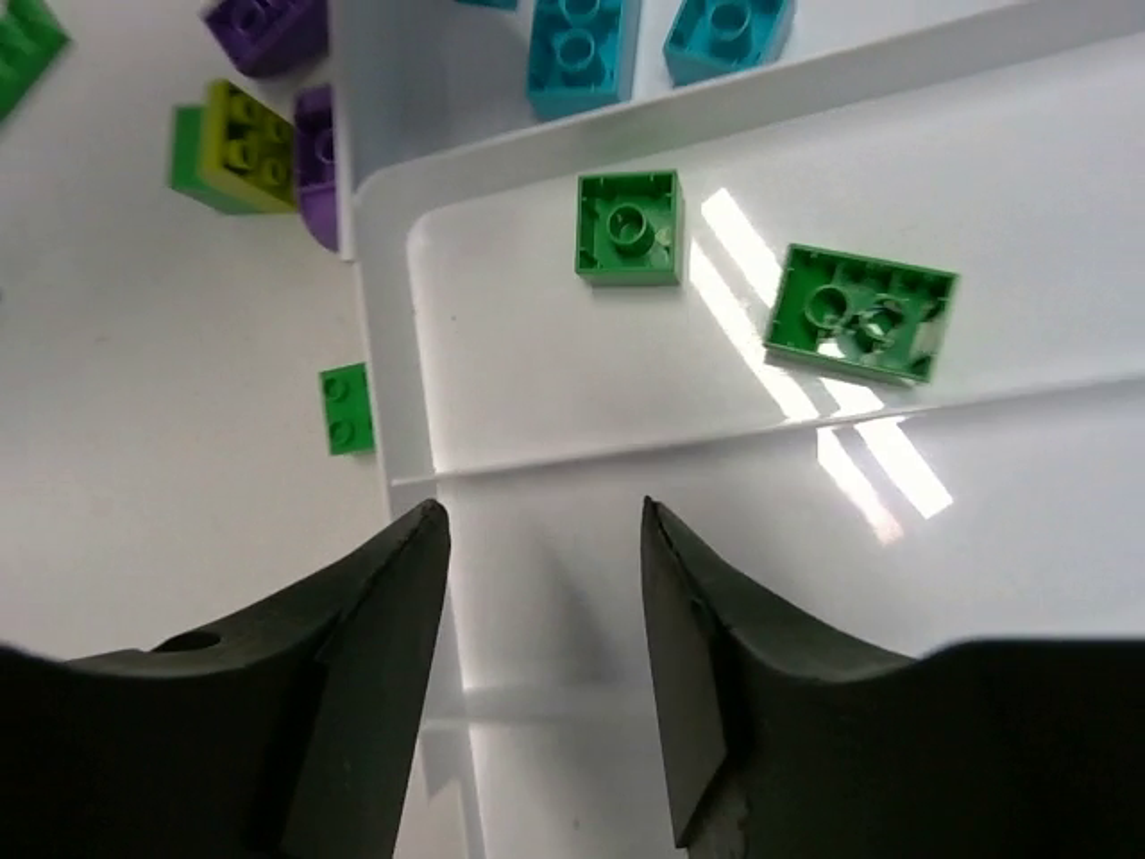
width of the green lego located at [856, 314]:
3.3 centimetres
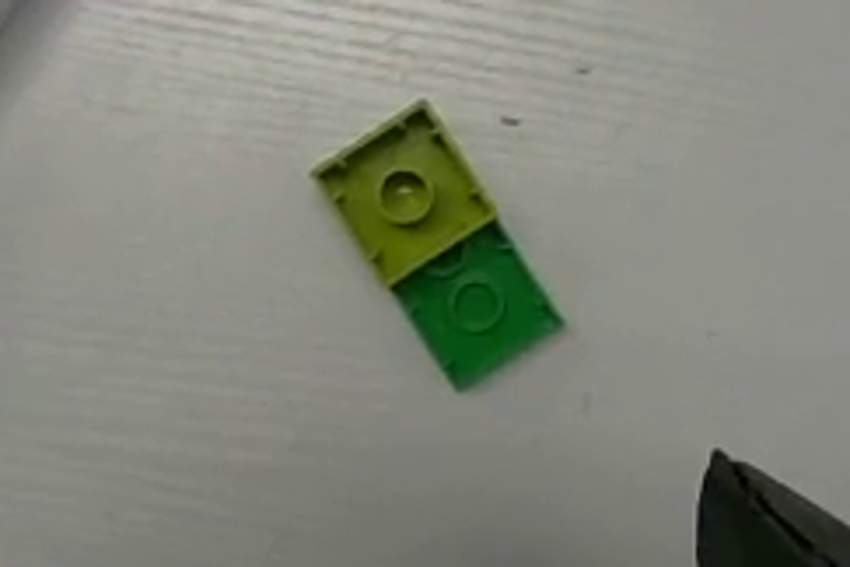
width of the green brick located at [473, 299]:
3.1 centimetres
